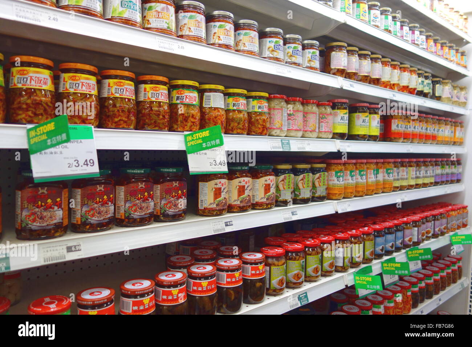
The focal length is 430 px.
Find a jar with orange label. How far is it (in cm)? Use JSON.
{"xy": [31, 92], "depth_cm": 77.3}
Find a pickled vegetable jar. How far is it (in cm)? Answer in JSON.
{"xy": [153, 103], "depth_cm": 92.5}
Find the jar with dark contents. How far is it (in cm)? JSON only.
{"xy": [201, 289], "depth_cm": 94.7}
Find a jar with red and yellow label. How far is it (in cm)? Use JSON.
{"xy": [93, 203], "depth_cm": 85.1}
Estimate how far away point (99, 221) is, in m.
0.86
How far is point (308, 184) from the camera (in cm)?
127.8
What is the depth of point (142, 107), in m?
0.93
